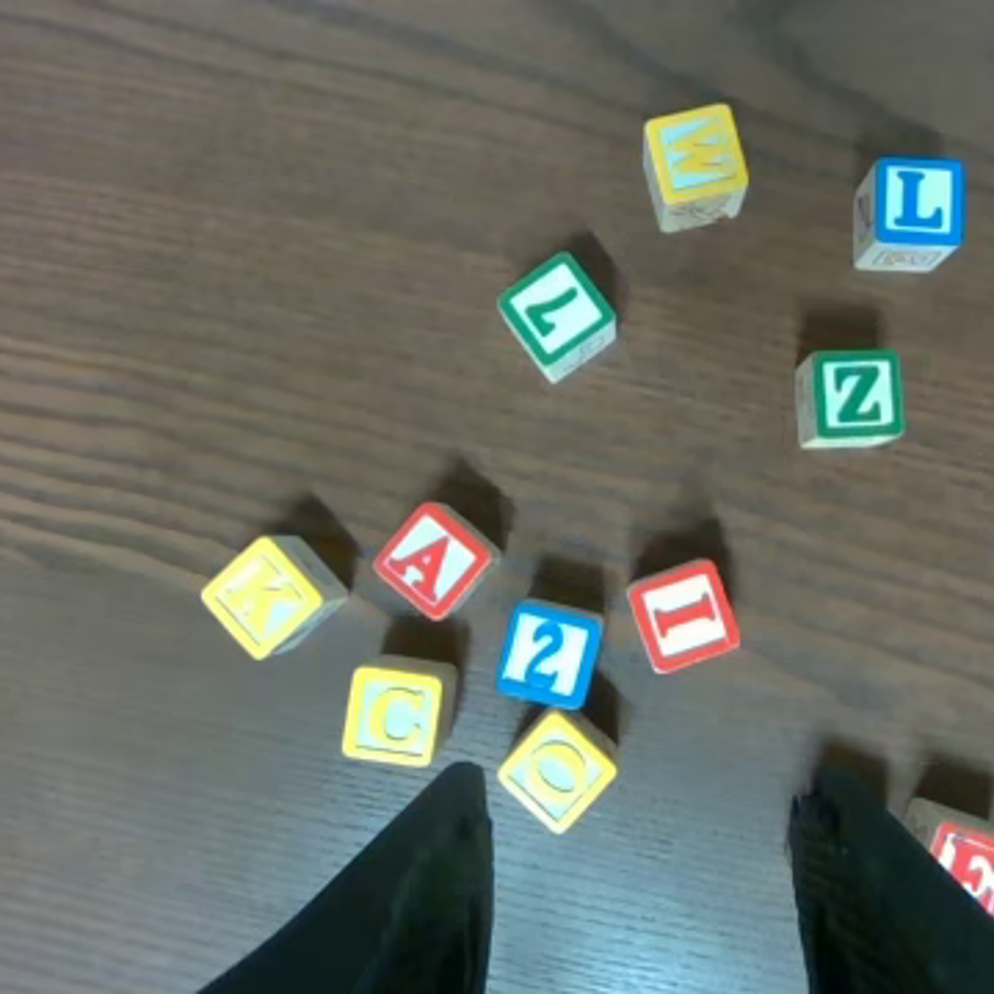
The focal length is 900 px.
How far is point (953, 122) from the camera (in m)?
0.338
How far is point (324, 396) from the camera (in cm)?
32.9
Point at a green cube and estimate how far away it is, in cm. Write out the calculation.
Position in the image: (846, 382)
Edges: (850, 352), (850, 445)
Apparent span = 445 - 352 = 93 px
Physical span: about 3.2 cm
Depth = focal length * physical span / apparent span = 900 * 3.2 / 93 = 31.0 cm
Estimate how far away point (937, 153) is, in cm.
33.7
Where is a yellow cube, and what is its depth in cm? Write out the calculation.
Position in the image: (559, 771)
Edges: (527, 804), (595, 728)
Apparent span = sqrt((595 - 527)^2 + (804 - 728)^2) = 102 px
Physical span: about 3.3 cm
Depth = focal length * physical span / apparent span = 900 * 3.3 / 102 = 29.1 cm
